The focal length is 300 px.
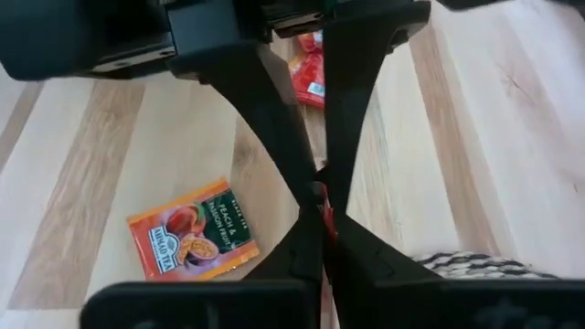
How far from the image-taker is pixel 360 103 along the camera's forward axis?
94 millimetres

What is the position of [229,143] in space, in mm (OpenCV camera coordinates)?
(-53, -19, 247)

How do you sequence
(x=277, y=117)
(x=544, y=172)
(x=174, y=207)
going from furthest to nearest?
(x=544, y=172) > (x=174, y=207) > (x=277, y=117)

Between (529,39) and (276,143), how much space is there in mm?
370

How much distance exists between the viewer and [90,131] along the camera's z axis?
24.5cm

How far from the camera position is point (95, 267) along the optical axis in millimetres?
198

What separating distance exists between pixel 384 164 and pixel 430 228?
5.9 cm

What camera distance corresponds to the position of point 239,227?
0.212m

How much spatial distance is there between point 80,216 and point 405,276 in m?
0.235

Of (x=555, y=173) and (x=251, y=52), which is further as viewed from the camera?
(x=555, y=173)

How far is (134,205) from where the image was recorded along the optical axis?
219 mm

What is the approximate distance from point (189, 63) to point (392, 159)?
19.7cm

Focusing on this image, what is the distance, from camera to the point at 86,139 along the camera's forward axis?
24.2 centimetres

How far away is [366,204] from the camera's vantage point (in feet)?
0.748

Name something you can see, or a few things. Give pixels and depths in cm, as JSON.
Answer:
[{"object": "thin red strip", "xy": [329, 219], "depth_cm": 9.2}]

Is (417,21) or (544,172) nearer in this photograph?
(417,21)

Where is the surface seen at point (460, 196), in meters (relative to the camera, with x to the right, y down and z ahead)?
(0.132, 0.024, 0.234)

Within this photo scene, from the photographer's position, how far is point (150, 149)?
0.240m
